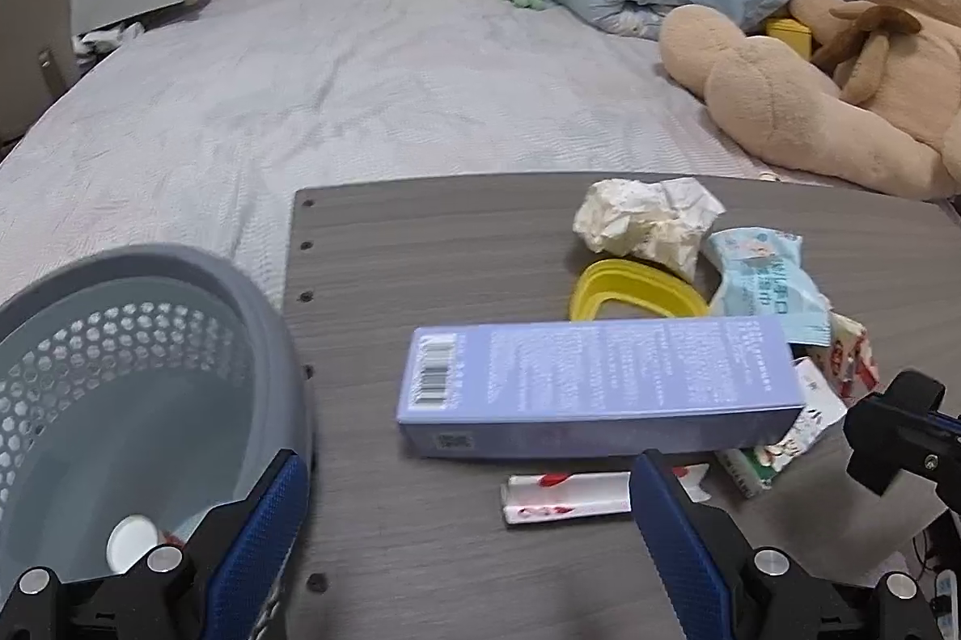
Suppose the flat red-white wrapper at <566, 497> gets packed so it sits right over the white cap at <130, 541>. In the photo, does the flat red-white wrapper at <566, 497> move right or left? left
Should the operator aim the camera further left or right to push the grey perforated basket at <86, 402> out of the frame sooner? right
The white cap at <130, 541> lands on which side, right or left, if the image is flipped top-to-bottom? left
